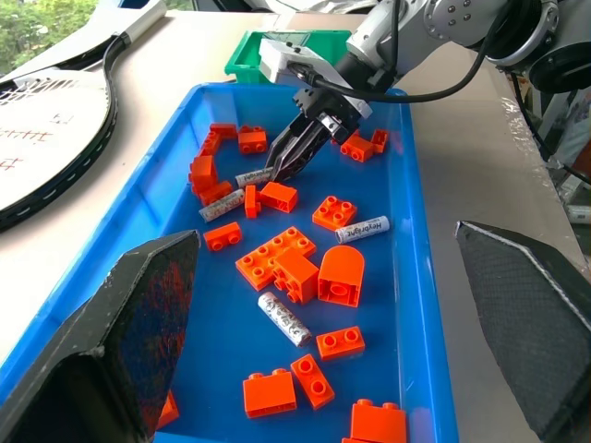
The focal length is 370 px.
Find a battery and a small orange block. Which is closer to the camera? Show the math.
Battery: pixel (270, 304), depth ~ 25.8 cm
Small orange block: pixel (270, 394), depth ~ 21.4 cm
Comparison: 21.4 < 25.8
Answer: small orange block
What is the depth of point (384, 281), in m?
0.278
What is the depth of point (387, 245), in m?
0.299
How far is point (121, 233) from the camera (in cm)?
26.8
